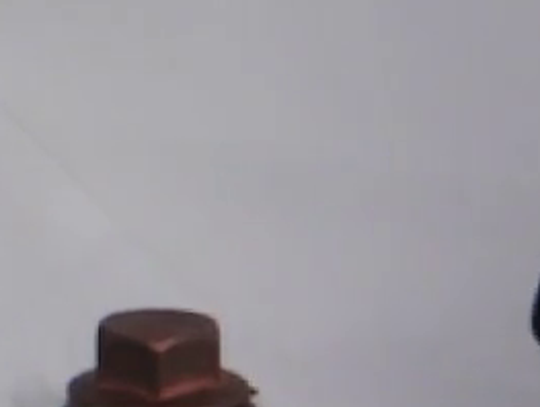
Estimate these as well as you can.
Tell me the distance from the viewpoint to the spot at 54,212. Roughly is fine.

Depth: 64 cm.

What distance is the spot at 288,97 from the camera at? Roughly is fine.

61 cm, roughly.

Estimate depth: the spot at 333,303. Roughly is fine.

The spot at 333,303 sits about 64 cm away.

For this image, determine the depth of the spot at 89,401. Roughly is fine.

Roughly 11 cm from the viewpoint.

Give me the depth of the spot at 202,403. Roughly is fine.

Somewhere near 10 cm.

quick q: the spot at 497,116 farther from cam than the spot at 210,377? (Y/N)

Y

Any idea how far the spot at 497,116 is from the spot at 89,401? Roughly is fine.

51 cm

